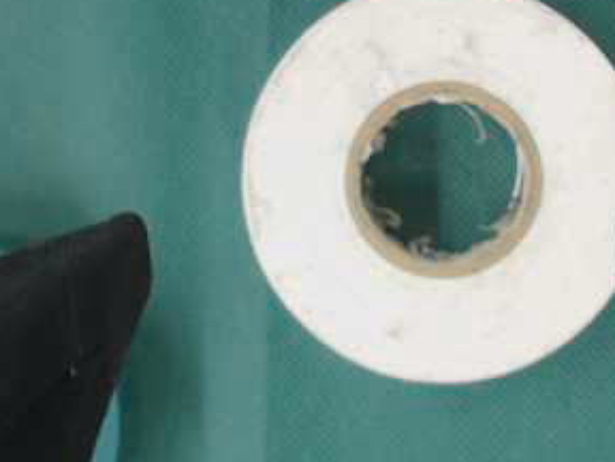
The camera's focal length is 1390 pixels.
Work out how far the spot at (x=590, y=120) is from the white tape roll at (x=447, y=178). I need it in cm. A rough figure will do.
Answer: approx. 3 cm
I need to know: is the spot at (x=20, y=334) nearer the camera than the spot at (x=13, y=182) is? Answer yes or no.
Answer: yes
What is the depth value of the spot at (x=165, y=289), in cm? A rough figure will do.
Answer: approx. 28 cm
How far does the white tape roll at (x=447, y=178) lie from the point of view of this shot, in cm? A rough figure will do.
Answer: approx. 27 cm
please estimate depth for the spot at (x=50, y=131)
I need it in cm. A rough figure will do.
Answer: approx. 28 cm
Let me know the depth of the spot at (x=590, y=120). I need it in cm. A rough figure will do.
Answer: approx. 25 cm
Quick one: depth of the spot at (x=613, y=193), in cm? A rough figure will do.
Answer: approx. 25 cm
